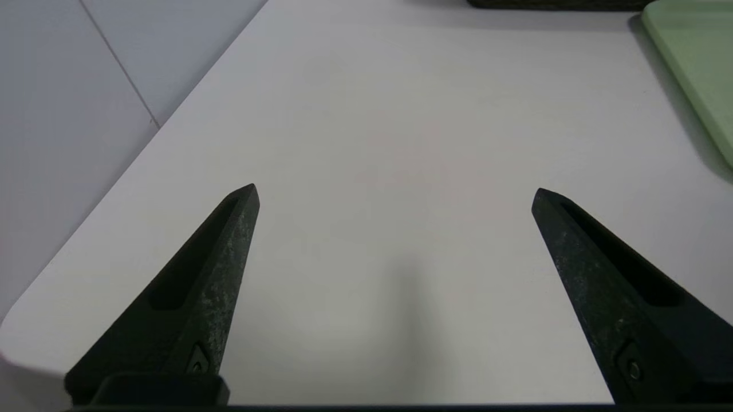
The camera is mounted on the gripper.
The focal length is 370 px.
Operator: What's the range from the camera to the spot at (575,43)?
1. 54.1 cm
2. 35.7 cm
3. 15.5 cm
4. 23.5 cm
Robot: 2
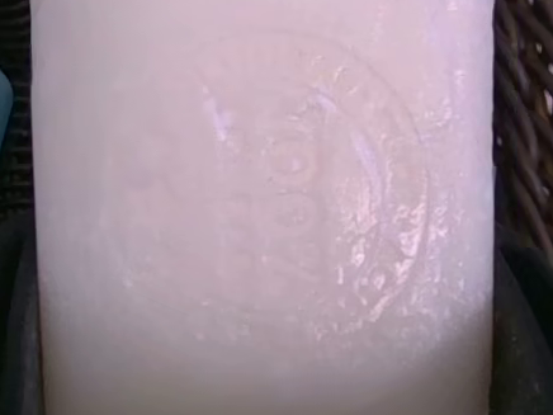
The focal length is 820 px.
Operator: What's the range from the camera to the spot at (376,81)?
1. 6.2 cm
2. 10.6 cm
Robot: 2
